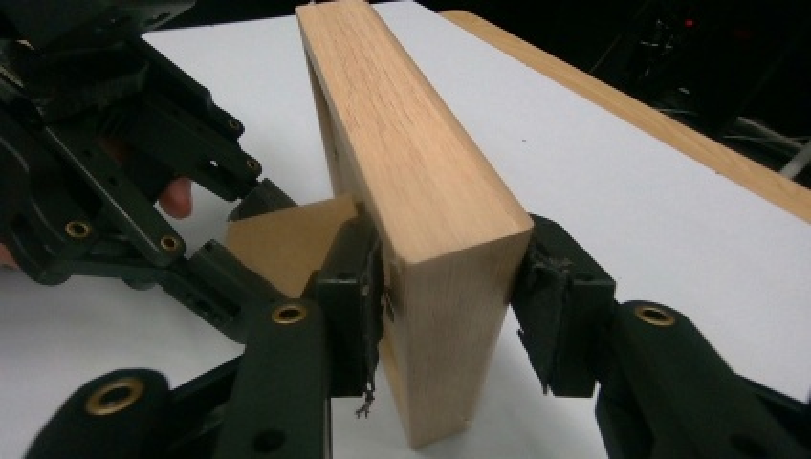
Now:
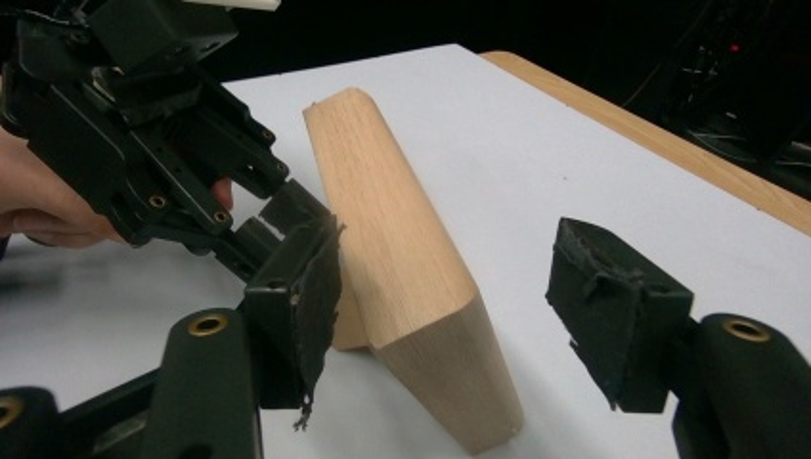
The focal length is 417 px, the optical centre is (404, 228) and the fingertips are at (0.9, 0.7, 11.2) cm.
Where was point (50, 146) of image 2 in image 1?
out of view
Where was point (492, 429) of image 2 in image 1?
[447, 421]
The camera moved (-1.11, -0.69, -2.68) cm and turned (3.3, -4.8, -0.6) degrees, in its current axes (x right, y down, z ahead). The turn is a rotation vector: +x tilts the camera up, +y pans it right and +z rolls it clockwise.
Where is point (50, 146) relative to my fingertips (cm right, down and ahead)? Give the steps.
Match in image 1: out of view, so can't triangulate
Depth by eye ~ 14.0 cm
Right of the camera = (x - centre x) * depth / focal length = (50 - 404) * 14.0 / 417 = -11.9 cm
Down from the camera = (y - centre y) * depth / focal length = (146 - 228) * 14.0 / 417 = -2.8 cm
Offset = (right, down, depth) - fingertips = (-11.9, -2.8, 14.0) - (0.9, 0.7, 11.2) = (-12.8, -3.5, 2.8) cm
Would closing now pinch that exact spot? no
